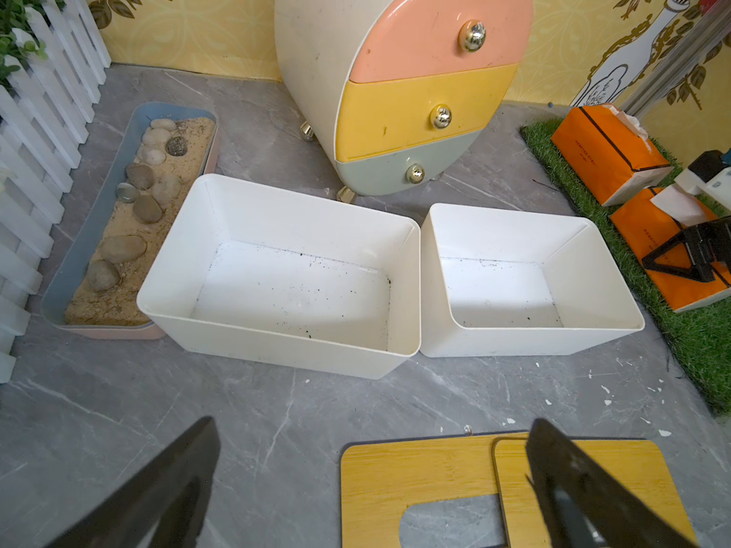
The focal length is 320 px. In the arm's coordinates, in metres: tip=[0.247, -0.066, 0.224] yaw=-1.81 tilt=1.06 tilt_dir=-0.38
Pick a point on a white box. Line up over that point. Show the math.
White box: at (282, 279)
Where the gripper would land: (308, 460)
Gap right in the image ≈ -0.044 m
Gap up in the image ≈ 0.162 m
Image right, in the arm's axes = (cos(yaw), sin(yaw)) = (cos(-1.81), sin(-1.81)) = (-0.237, -0.972)
Image up, in the arm's axes = (-sin(yaw), cos(yaw)) = (0.972, -0.237)
Move = gap right * image right + gap up * image up = -0.044 * (-0.237, -0.972) + 0.162 * (0.972, -0.237) = (0.168, 0.004) m
Target = tip + move = (0.247, -0.066) + (0.168, 0.004) = (0.415, -0.062) m
Distance to move = sqrt(0.168^2 + 0.004^2) = 0.168 m
Lined up already (within 0.02 m)? 0.168 >= 0.02, so no
